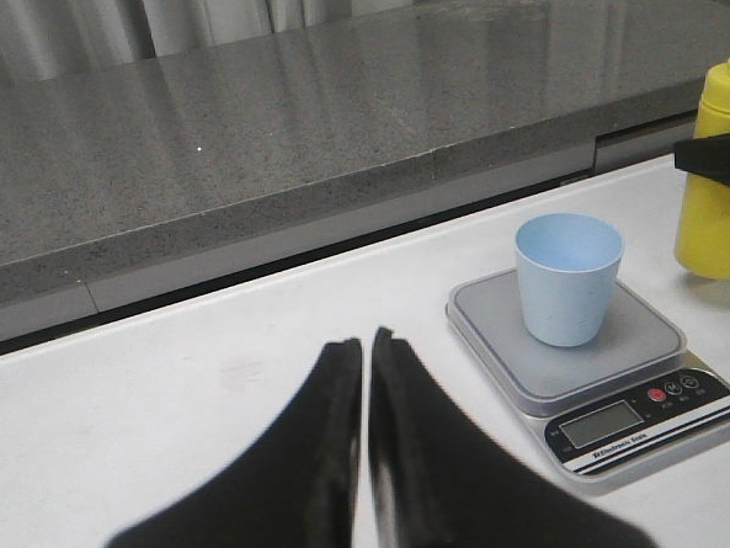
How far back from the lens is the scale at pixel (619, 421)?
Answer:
Its depth is about 0.429 metres.
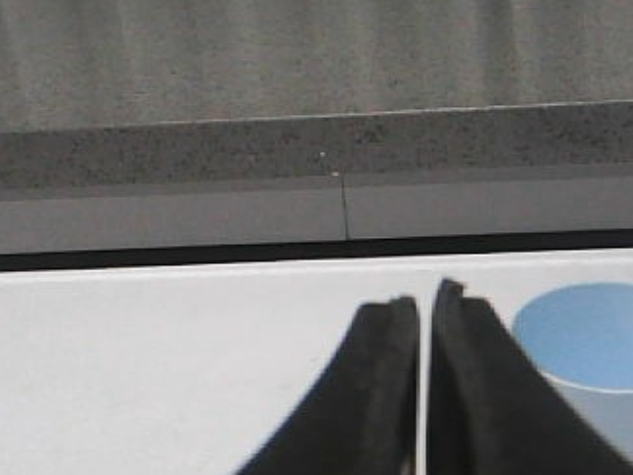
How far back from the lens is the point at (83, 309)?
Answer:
Its depth is about 0.582 metres.
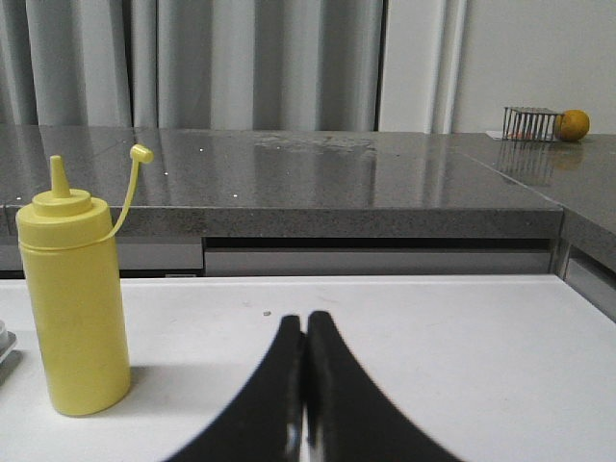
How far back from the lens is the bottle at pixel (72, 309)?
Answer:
Its depth is about 0.340 metres.
